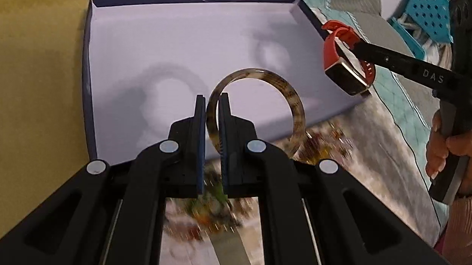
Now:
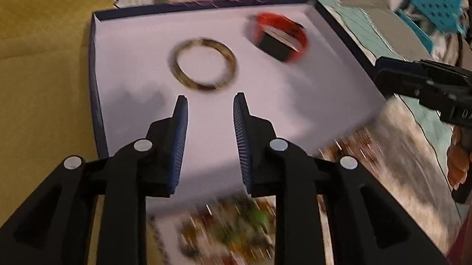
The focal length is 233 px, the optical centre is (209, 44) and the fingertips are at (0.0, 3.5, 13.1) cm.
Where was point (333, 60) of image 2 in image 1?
[312, 56]
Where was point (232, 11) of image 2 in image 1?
[219, 5]
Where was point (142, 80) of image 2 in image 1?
[132, 64]
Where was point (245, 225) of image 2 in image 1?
[212, 199]
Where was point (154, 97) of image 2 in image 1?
[143, 80]
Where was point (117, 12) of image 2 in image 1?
[113, 0]
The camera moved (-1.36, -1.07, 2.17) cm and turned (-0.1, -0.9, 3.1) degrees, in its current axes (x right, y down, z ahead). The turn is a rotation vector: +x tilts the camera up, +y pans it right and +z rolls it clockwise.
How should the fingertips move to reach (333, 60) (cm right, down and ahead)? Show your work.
Same point in image 1: (312, 56)
Lens distortion: too large to triangulate
Depth ~ 27.5 cm
Right of the camera ~ 16.2 cm
Down from the camera ~ 2.1 cm
From the fingertips = (right, down, depth) - fingertips = (16.2, 2.1, 27.5) - (0.0, 3.5, 13.1) = (16.2, -1.4, 14.4) cm
Would the fingertips close on that exact spot? no
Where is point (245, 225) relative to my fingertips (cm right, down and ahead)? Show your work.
Same point in image 1: (212, 199)
Lens distortion: too large to triangulate
Depth ~ 12.8 cm
Right of the camera ~ 2.6 cm
Down from the camera ~ 13.0 cm
From the fingertips = (right, down, depth) - fingertips = (2.6, 13.0, 12.8) - (0.0, 3.5, 13.1) = (2.6, 9.5, -0.3) cm
Would the fingertips close on that exact spot? no
